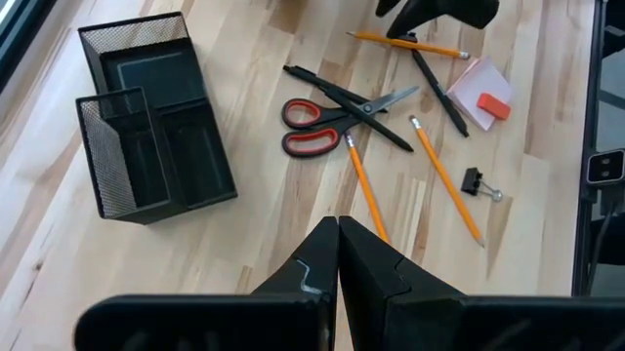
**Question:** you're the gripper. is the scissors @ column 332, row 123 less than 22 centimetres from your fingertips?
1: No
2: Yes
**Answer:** 1

